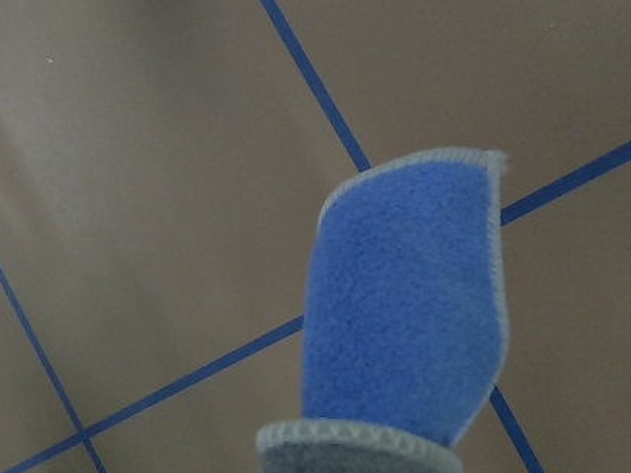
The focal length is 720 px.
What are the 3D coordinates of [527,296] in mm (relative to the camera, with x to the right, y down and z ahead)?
(139, 40, 479)

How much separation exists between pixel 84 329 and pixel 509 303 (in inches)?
15.59

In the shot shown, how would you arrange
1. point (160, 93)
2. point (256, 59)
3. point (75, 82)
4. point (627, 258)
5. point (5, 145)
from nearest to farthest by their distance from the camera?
point (627, 258), point (256, 59), point (160, 93), point (75, 82), point (5, 145)

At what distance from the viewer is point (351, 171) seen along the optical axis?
1.700 ft

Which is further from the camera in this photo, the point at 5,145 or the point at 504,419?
the point at 5,145

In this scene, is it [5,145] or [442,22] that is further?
[5,145]

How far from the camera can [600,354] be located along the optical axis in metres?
0.465

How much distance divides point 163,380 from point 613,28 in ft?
1.464

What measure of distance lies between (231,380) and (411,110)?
270 mm

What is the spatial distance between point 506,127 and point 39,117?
414 mm

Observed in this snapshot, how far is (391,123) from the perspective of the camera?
499 mm

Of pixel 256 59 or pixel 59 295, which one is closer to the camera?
pixel 256 59

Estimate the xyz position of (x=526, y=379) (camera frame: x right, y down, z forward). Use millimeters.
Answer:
(141, 96, 489)

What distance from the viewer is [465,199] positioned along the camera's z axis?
254 mm

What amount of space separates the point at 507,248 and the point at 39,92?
1.411ft

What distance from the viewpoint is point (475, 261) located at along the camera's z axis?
24.1 centimetres

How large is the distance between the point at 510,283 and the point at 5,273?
1.618ft

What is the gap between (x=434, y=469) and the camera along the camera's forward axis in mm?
192

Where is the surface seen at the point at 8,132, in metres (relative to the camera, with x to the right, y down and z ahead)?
(-0.290, -0.099, 0.665)

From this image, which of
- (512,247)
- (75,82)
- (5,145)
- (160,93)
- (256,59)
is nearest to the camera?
(512,247)

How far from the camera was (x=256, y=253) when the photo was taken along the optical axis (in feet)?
1.859

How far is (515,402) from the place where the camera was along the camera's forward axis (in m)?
0.495

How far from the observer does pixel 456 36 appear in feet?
1.542
